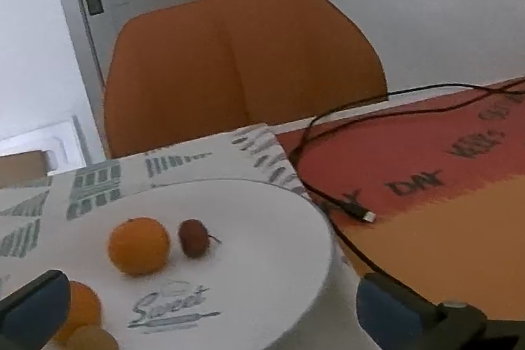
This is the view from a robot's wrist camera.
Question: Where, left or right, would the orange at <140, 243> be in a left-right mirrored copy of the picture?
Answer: right

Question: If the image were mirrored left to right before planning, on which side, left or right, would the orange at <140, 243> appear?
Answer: right

